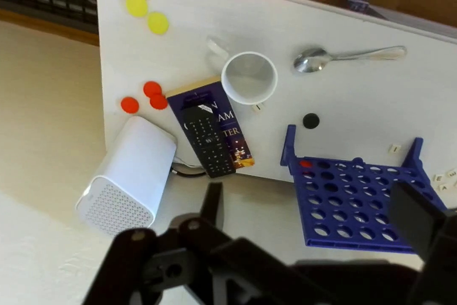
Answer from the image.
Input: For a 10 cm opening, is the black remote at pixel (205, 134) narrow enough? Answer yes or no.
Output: Yes.
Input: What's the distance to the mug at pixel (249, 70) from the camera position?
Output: 53.0 cm.
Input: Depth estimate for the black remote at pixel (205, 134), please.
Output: 56.1 cm.
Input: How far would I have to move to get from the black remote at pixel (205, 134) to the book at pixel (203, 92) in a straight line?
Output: 7.5 cm.
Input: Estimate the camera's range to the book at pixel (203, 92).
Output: 54.0 cm.
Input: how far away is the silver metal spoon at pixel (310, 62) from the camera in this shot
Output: 51.8 cm.
